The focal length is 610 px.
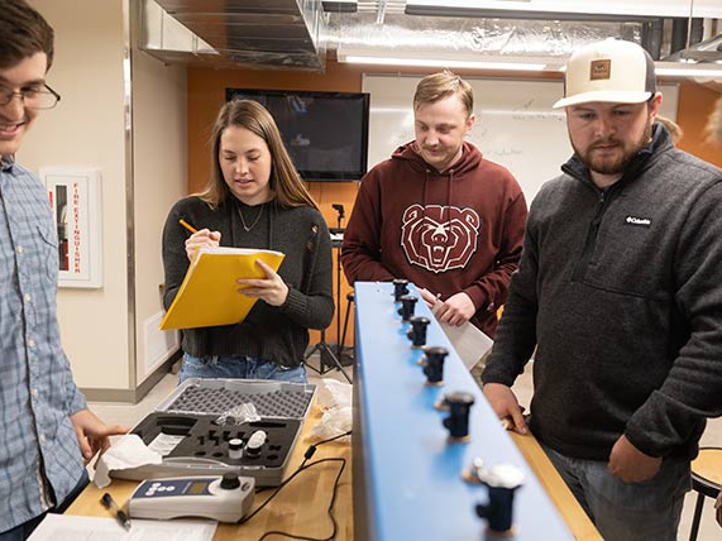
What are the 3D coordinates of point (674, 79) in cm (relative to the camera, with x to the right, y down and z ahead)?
(249, -152, 479)

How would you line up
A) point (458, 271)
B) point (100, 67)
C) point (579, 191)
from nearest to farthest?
point (579, 191)
point (458, 271)
point (100, 67)

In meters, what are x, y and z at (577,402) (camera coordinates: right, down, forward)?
(0.48, 0.29, 1.34)

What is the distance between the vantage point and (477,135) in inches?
195

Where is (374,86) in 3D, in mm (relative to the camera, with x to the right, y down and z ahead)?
(114, -1477, 4909)

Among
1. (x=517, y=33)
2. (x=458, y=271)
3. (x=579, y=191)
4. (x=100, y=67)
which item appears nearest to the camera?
(x=579, y=191)

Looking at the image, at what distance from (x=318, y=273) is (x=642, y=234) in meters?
0.86

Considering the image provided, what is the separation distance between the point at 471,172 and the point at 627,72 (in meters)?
0.72

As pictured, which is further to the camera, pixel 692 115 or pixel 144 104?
pixel 692 115

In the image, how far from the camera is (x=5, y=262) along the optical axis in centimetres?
110

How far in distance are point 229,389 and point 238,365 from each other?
0.49 ft

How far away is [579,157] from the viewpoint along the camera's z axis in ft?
4.52

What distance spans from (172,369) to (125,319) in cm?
90

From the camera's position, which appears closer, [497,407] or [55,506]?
[55,506]

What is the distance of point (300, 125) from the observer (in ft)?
15.5

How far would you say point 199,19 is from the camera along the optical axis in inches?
128

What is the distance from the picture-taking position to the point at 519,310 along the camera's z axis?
5.30ft

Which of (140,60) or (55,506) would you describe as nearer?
(55,506)

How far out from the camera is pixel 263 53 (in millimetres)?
4024

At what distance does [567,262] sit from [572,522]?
0.56 metres

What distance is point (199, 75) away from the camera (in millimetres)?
4876

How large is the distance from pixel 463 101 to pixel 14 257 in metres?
1.27

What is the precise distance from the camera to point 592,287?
1298 millimetres
